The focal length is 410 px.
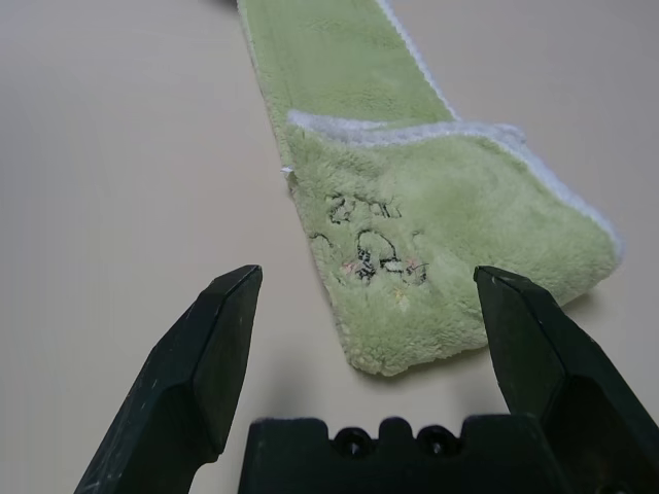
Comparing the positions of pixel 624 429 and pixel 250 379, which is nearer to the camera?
pixel 624 429

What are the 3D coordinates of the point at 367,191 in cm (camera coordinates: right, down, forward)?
(2.0, -2.7, 19.8)

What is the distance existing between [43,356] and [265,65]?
0.705 feet

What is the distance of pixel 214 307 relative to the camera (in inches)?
3.70

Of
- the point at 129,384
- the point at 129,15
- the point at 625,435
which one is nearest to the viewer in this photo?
the point at 625,435

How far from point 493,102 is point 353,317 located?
231mm

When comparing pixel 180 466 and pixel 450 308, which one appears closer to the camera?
pixel 180 466

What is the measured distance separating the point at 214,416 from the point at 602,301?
21.9cm

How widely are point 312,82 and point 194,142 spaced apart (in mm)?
91

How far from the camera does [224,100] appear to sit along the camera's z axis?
25.8cm

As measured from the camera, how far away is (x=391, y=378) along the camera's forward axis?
174 millimetres

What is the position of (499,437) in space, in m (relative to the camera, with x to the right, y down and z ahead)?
(0.027, 0.030, 0.063)

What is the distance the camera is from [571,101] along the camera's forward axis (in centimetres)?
33.5

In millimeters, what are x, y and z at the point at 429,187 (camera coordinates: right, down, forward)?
(52, -30, 203)

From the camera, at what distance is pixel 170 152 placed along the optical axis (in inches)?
8.87

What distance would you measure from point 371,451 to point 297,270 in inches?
5.34

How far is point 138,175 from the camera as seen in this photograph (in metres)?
0.212

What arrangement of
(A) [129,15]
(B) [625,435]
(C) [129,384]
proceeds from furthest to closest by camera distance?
(A) [129,15] → (C) [129,384] → (B) [625,435]

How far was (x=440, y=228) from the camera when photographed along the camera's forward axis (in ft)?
0.625

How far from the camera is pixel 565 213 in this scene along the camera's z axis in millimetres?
190

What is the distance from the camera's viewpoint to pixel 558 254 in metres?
0.180

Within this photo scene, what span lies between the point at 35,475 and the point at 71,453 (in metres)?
0.011

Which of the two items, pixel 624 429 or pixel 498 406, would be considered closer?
pixel 624 429
